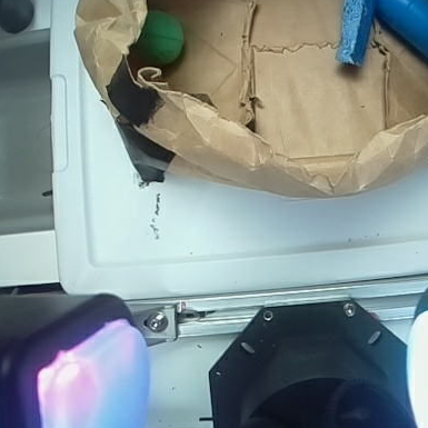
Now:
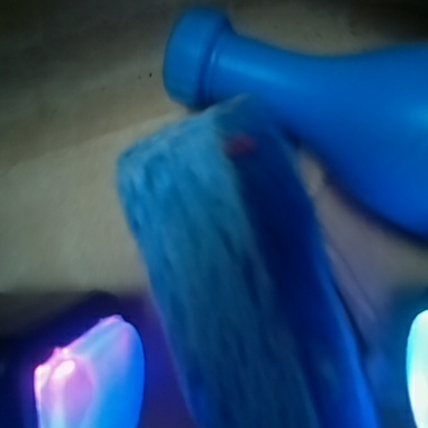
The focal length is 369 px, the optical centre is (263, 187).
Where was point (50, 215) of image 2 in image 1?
out of view
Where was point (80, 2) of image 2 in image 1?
out of view
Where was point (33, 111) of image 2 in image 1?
out of view
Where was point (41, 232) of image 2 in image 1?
out of view
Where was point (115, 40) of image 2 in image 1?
out of view
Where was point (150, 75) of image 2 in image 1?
out of view
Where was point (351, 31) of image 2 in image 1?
out of view
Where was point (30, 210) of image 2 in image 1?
out of view
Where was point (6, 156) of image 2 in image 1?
out of view
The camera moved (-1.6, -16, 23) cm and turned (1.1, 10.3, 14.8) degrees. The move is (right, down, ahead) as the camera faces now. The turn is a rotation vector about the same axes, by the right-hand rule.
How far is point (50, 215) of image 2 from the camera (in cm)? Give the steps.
Same point in image 1: out of view, so can't triangulate
Estimated depth ≈ 7.0 cm
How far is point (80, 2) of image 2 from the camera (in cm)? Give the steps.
Same point in image 1: out of view, so can't triangulate
Estimated depth ≈ 6.8 cm
